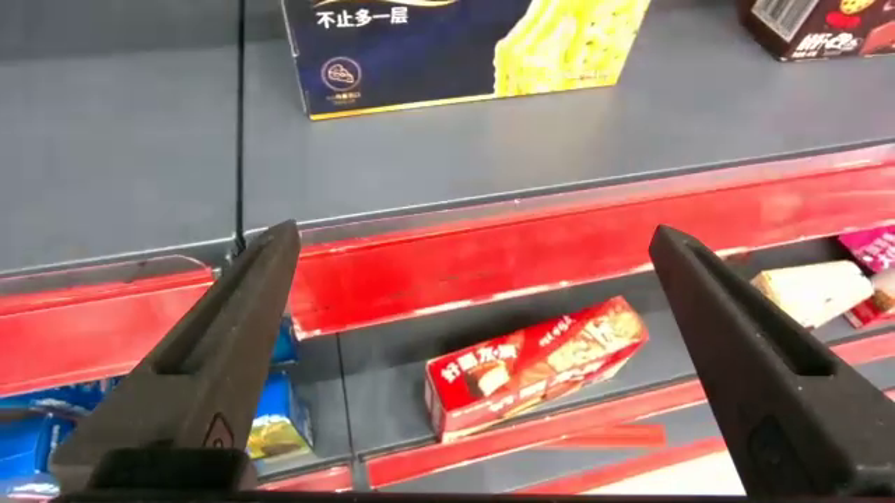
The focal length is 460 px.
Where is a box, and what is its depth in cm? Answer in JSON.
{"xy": [393, 55], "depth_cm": 20.5}
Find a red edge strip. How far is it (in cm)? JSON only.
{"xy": [393, 468], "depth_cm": 53.0}
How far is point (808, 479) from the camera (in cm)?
6.9
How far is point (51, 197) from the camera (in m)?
0.188
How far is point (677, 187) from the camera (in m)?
0.215
